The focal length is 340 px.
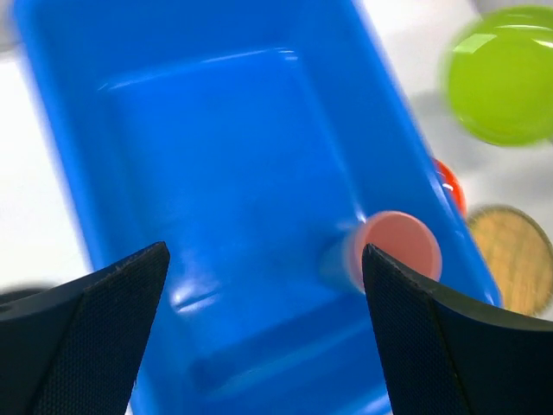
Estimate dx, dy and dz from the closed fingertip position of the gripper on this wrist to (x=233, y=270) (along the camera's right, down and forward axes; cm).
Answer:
(-5.0, 6.1, 29.6)

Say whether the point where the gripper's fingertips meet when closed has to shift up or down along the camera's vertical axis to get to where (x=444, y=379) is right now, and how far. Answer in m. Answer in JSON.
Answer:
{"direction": "down", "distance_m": 0.021}

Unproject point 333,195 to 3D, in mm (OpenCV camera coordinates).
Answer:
(84, -22, 501)

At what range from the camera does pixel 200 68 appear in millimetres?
500

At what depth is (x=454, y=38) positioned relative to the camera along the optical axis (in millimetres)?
638

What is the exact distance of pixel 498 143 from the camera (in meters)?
0.36

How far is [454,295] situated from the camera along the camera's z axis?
90mm

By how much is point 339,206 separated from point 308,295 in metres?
0.14

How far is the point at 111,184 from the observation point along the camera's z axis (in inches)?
15.06

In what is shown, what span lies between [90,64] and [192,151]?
0.16 meters

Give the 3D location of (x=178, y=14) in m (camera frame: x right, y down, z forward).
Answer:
(-0.121, -0.242, 0.415)

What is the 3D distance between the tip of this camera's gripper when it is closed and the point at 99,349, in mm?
74

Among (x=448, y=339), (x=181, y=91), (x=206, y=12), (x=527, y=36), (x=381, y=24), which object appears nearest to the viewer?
(x=448, y=339)

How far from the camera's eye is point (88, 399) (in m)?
0.09

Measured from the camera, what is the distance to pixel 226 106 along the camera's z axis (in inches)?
19.54

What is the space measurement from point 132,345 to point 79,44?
0.40 metres

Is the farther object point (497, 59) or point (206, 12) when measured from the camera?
point (206, 12)

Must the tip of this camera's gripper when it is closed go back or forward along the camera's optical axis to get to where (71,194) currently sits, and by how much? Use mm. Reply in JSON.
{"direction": "forward", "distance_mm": 145}

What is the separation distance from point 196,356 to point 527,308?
0.50 m

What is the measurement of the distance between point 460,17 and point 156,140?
62.5cm

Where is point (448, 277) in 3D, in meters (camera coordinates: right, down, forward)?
(0.201, 0.078, 0.393)

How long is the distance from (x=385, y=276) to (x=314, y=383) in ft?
1.01

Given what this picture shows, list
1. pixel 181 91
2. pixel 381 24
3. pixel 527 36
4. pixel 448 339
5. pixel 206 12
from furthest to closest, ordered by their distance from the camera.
1. pixel 381 24
2. pixel 181 91
3. pixel 206 12
4. pixel 527 36
5. pixel 448 339

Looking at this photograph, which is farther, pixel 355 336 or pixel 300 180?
pixel 300 180

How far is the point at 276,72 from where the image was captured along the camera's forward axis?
528 mm

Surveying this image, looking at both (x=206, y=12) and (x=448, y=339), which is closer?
(x=448, y=339)

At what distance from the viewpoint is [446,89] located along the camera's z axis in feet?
1.24
